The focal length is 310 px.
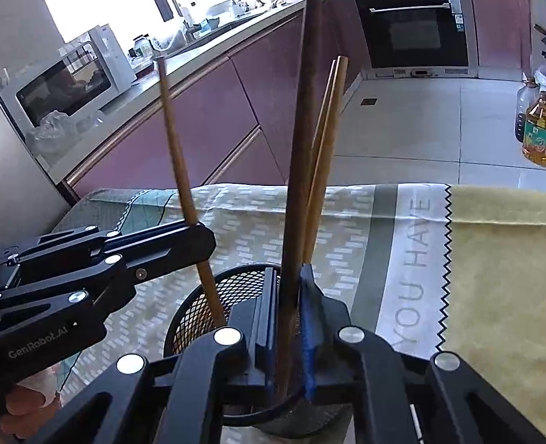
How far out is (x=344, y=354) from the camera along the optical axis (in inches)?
3.05

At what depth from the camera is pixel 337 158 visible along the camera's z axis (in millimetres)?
1631

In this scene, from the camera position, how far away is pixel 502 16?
1271mm

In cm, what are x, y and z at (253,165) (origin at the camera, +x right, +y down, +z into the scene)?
(-7.8, -22.4, 122.8)

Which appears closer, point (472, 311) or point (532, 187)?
point (472, 311)

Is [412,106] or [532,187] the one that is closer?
[532,187]

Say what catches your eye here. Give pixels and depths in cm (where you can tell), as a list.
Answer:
- mesh cup [199, 306]
- darker chopstick [304, 133]: 10.6 cm

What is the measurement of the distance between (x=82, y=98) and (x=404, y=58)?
210.5 centimetres

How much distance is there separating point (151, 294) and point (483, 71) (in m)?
2.380

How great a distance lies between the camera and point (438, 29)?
1.605 m

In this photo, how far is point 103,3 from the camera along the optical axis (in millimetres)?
1116

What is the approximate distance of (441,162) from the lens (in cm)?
132.7

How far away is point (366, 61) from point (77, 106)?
80.64 inches

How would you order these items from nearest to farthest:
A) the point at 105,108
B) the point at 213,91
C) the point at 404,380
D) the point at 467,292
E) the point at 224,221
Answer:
the point at 404,380
the point at 467,292
the point at 224,221
the point at 105,108
the point at 213,91

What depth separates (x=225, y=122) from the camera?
106.1 centimetres

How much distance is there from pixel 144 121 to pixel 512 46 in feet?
7.399

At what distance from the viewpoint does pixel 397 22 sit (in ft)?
5.630

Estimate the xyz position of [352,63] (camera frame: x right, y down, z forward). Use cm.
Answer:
(58.9, -116.7, 203.9)
